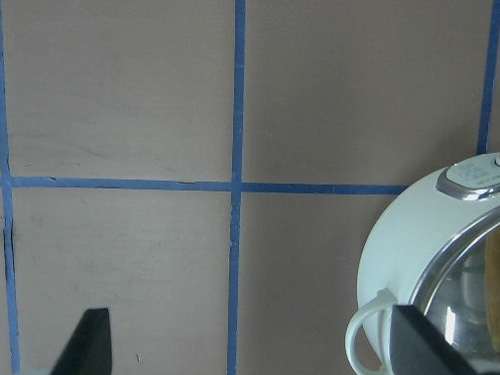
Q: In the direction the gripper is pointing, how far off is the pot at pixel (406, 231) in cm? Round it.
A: approx. 21 centimetres
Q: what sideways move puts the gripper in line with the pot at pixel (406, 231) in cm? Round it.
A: 15 centimetres right
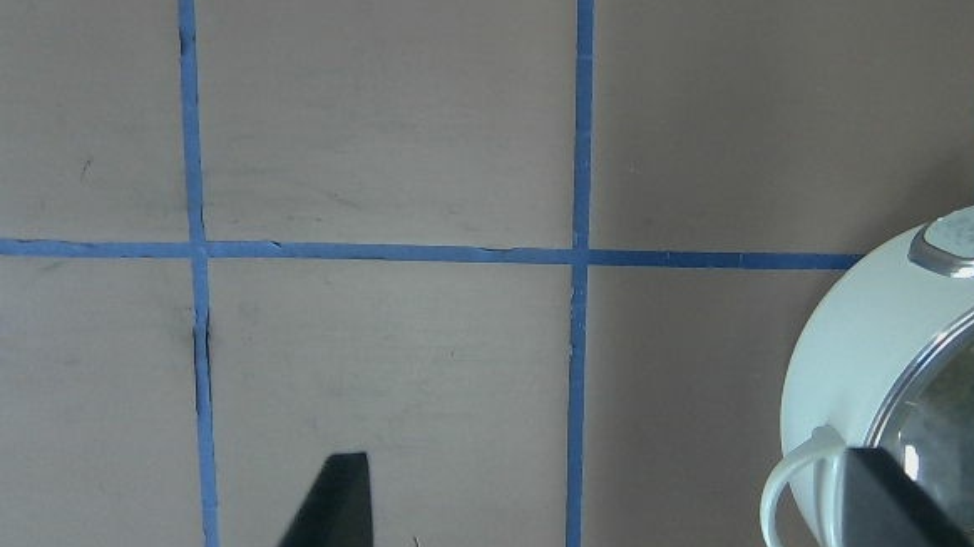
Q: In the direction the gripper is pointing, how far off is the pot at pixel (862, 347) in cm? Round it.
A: approx. 21 centimetres
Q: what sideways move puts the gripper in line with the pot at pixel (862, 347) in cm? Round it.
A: 14 centimetres right
